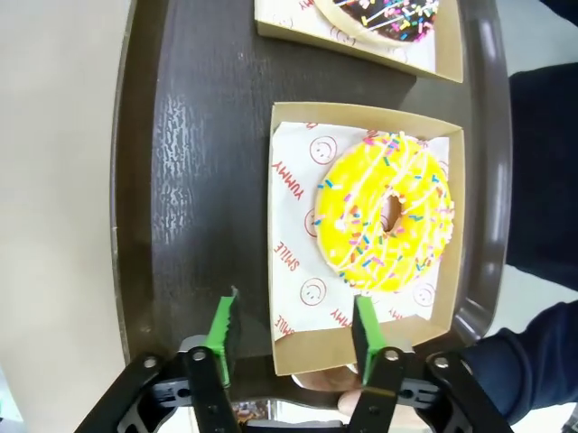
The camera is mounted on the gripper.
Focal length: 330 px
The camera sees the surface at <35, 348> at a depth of 33.8 cm.
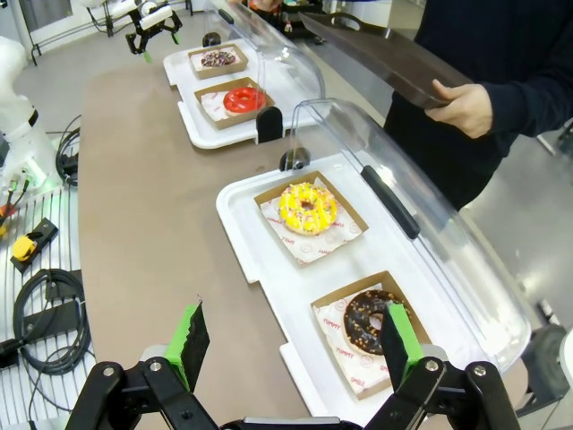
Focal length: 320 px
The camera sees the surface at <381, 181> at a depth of 32.3 cm.
